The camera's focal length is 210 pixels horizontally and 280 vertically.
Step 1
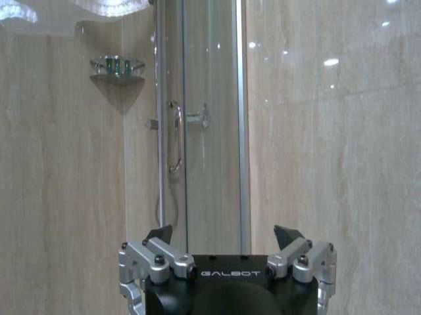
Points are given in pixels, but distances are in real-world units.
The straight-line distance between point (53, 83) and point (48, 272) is 28.3 inches.
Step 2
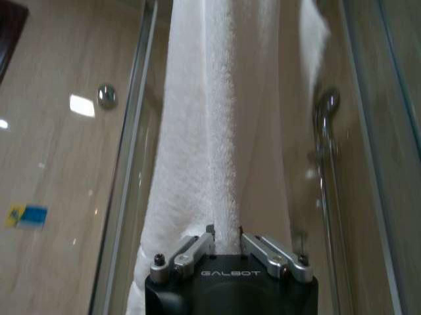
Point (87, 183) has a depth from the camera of 40.7 inches.
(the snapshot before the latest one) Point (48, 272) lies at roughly 41.4 inches from the camera.
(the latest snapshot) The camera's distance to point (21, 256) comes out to 35.5 inches.
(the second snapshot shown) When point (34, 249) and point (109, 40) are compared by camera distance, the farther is point (109, 40).
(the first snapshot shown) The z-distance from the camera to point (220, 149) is 40.9 inches.
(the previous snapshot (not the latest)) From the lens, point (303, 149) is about 33.1 inches away.
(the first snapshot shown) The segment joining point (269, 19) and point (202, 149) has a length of 21.3 inches.
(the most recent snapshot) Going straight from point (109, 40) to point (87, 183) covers 24.8 inches.
